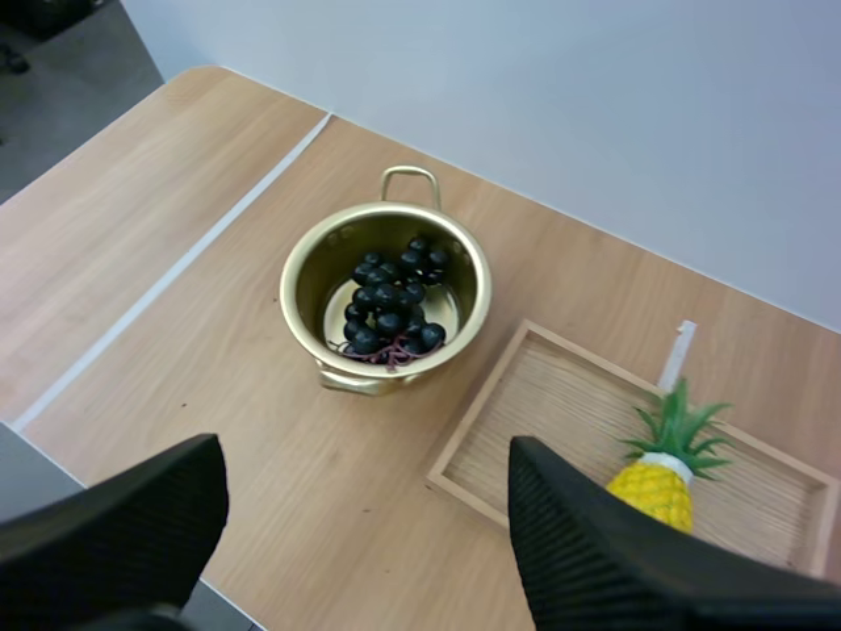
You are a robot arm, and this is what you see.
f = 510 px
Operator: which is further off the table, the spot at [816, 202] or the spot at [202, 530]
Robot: The spot at [202, 530].
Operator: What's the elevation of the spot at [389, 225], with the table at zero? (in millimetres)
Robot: 55 millimeters.
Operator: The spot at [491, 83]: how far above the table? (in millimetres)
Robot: 115 millimeters.
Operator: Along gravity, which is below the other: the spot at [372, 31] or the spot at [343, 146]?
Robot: The spot at [343, 146].
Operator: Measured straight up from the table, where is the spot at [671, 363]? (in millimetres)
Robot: 0 millimeters.
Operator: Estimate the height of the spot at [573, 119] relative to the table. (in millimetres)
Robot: 110 millimeters.
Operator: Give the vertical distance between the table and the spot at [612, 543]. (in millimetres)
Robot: 331 millimeters.
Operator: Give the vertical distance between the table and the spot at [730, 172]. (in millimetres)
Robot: 116 millimeters.
